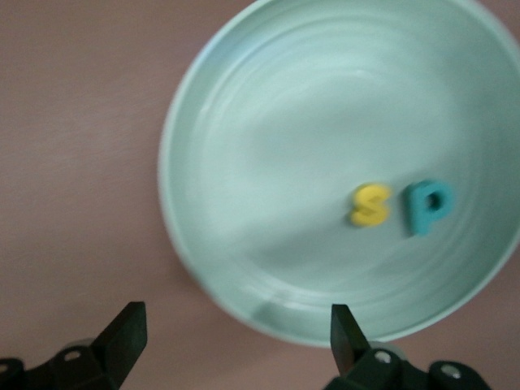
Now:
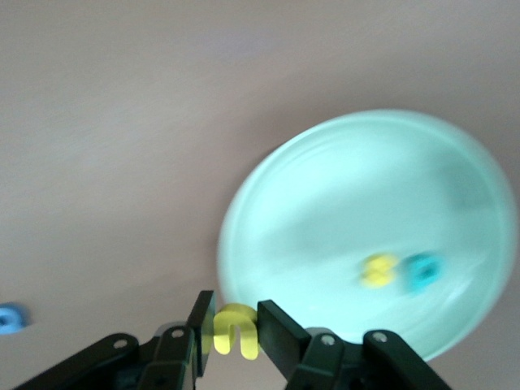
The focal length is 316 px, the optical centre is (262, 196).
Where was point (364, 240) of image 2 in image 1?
[349, 164]
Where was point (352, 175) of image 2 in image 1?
[324, 77]
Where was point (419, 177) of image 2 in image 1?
[412, 72]
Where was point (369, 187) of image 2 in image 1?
[348, 92]
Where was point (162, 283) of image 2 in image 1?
[104, 242]
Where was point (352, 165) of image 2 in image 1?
[323, 63]
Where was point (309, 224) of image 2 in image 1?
[277, 148]
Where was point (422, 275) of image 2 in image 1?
[430, 206]
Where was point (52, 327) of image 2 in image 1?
out of view
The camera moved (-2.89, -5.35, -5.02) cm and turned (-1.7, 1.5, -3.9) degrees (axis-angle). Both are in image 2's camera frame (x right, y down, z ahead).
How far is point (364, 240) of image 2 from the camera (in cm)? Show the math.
Match in image 1: (349, 164)
Lens distortion: small
Corrected for the turn = (349, 164) rotated by (1.7, -1.5, 3.9) degrees = (343, 160)
Disparity in y = 160 - 240 = -80 px
Pixels from centre = 160 - 196 = -36 px
Depth = (focal length × move down - pixels from centre × move ahead) / disparity = (316 × (-5.35) - (-36) × (-5.02)) / (-80) = (-1690.6 - 180.72) / (-80) = -1871.32 / (-80) = 23.4 cm
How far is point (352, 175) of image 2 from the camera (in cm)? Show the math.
Match in image 1: (324, 77)
Lens distortion: small
Corrected for the turn = (324, 77) rotated by (1.7, -1.5, 3.9) degrees = (324, 71)
Disparity in y = 71 - 175 = -104 px
Pixels from centre = 71 - 196 = -125 px
Depth = (focal length × move down - pixels from centre × move ahead) / disparity = (316 × (-5.35) - (-125) × (-5.02)) / (-104) = (-1690.6 - 627.5) / (-104) = -2318.1 / (-104) = 22.3 cm
